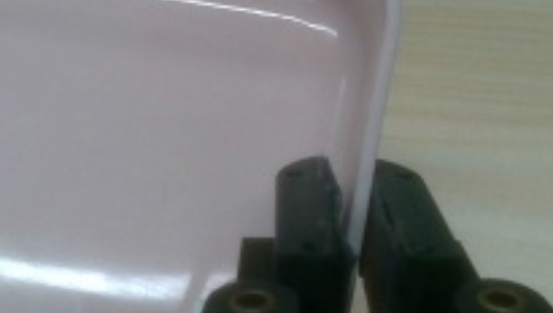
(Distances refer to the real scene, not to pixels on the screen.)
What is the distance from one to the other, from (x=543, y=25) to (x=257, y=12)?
117 millimetres

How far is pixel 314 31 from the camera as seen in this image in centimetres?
16.9

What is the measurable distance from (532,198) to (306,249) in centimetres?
15.5

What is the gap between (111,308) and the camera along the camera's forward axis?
6.47 inches

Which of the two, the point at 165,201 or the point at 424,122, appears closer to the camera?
the point at 165,201

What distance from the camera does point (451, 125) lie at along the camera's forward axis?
0.705ft

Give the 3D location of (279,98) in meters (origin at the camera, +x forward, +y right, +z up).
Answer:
(0.169, 0.001, 0.017)

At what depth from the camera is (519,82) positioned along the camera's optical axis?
0.216 m

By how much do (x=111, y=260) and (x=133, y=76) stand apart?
5.5 cm

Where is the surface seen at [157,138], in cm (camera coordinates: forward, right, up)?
(17.4, -3.5, 0.5)

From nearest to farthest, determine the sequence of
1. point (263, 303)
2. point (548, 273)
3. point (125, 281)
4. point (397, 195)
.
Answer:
point (263, 303), point (397, 195), point (125, 281), point (548, 273)

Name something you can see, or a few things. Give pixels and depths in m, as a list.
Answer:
- pink lid [57, 114]: 0.179 m

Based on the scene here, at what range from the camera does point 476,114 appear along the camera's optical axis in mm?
215

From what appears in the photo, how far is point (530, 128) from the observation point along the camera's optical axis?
0.695 feet

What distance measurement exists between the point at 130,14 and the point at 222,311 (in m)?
0.134

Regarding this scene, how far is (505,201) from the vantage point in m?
0.206

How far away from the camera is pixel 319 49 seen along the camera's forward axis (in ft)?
0.549

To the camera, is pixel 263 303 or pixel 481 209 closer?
pixel 263 303
